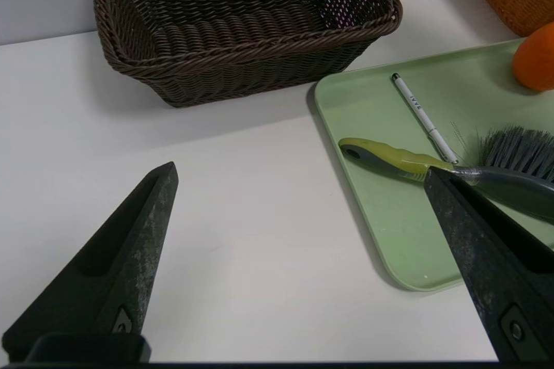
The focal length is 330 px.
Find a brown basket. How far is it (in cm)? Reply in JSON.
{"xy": [188, 54], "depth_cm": 30.2}
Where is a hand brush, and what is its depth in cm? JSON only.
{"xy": [540, 174], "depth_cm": 32.2}
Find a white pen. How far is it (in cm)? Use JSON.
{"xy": [450, 158], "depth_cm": 36.5}
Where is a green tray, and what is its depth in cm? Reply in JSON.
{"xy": [473, 98], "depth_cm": 41.4}
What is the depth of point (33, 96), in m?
0.399
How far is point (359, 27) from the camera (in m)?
0.326
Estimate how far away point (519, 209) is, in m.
0.346
